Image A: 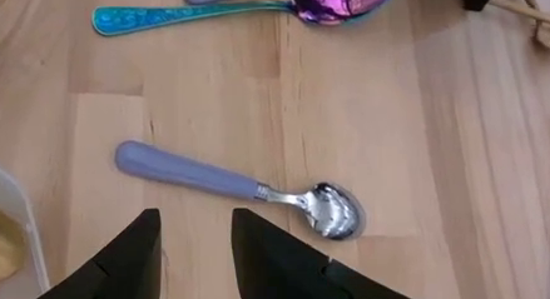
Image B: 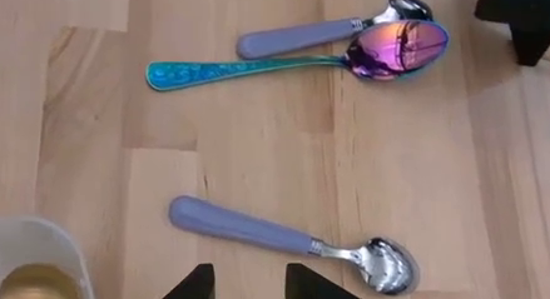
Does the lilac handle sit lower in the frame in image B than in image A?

Yes.

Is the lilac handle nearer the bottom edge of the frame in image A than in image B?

No.

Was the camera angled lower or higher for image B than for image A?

Higher.

